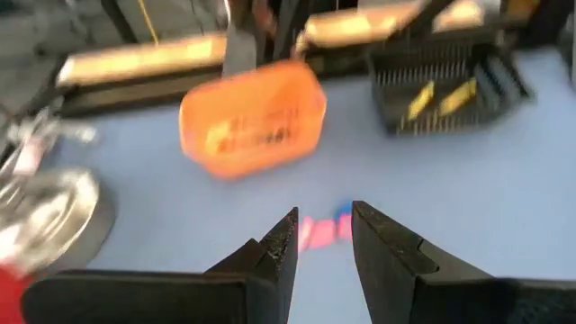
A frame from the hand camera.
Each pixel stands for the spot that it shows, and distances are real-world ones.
A straight line from the point at (131, 53) to the point at (253, 30) would be 29 cm long.
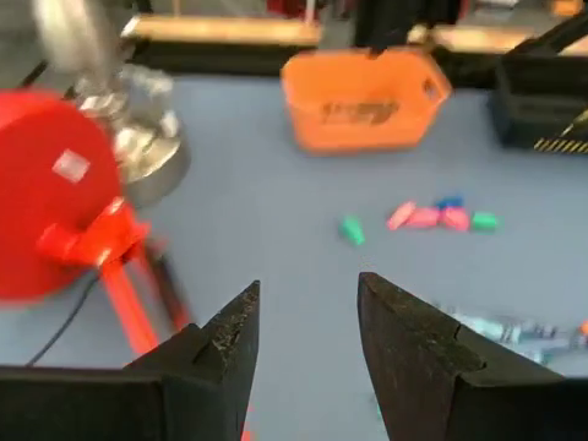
A straight line from the point at (39, 86) to the point at (276, 181) would be 222 cm long.
